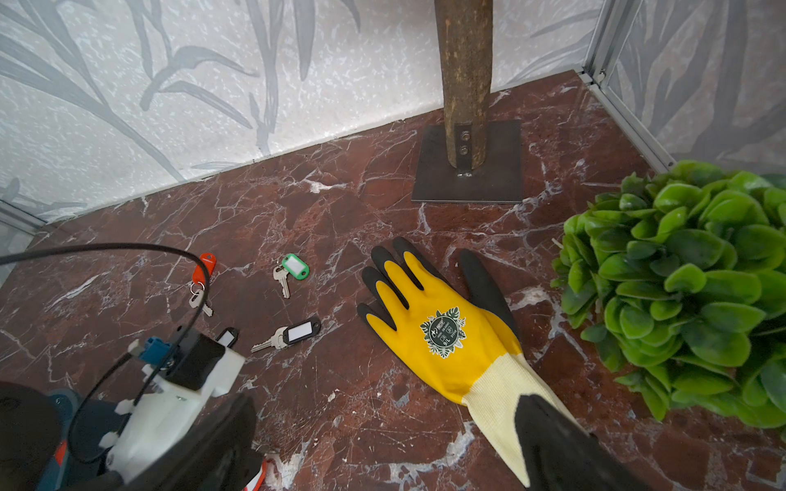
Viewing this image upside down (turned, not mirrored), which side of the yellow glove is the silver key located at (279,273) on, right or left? right
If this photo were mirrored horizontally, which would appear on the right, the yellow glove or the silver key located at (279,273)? the silver key
